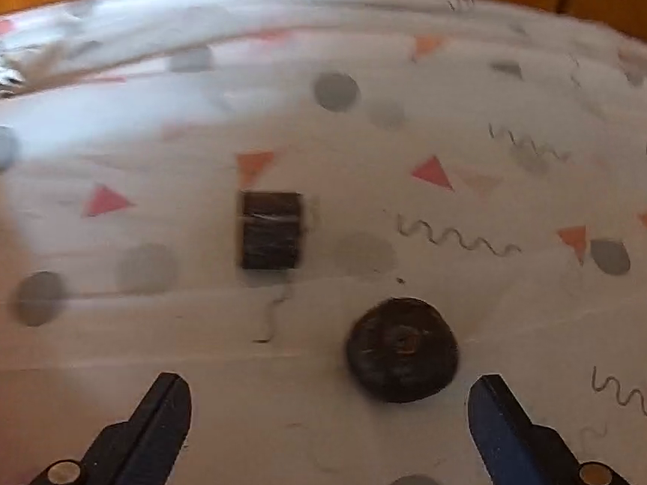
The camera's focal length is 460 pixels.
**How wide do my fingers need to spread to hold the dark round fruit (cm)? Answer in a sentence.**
I'd say 4 centimetres.

